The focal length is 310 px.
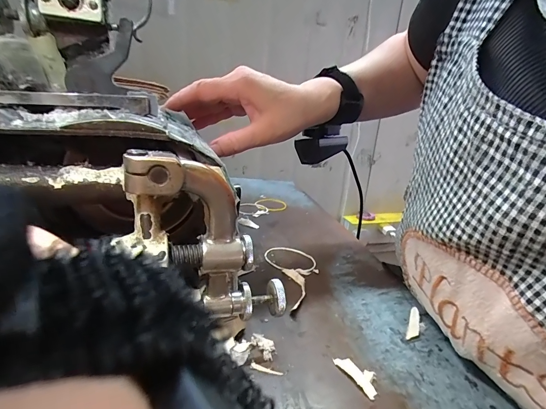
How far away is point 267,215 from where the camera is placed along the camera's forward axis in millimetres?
469

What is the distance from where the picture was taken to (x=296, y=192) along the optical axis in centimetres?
60.0

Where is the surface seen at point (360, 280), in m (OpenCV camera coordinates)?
(0.088, 0.077, 0.313)

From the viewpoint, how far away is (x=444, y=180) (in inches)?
6.74

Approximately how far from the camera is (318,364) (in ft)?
0.671

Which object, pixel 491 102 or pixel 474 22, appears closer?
pixel 491 102

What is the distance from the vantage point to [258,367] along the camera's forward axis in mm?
196

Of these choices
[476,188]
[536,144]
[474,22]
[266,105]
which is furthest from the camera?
[266,105]

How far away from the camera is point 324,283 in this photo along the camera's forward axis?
1.001 feet

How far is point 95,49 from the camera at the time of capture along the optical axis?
0.687ft

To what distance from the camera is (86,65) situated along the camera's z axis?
210 millimetres

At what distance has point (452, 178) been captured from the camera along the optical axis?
165 millimetres

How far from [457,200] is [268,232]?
10.63 inches

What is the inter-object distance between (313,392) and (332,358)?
0.033 metres

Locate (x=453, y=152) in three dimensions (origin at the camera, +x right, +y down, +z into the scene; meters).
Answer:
(0.095, -0.027, 0.164)

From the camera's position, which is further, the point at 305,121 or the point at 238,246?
the point at 305,121

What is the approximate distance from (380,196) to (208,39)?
2.225 ft

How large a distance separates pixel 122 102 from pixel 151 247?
10.6 cm

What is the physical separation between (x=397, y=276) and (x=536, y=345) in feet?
0.630

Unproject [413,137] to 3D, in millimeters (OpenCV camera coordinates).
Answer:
(435, -208, 969)

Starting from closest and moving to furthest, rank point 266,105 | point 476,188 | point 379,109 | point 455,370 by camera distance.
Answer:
point 476,188
point 455,370
point 266,105
point 379,109

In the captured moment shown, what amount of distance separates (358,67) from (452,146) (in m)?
0.221

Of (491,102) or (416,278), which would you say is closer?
(491,102)
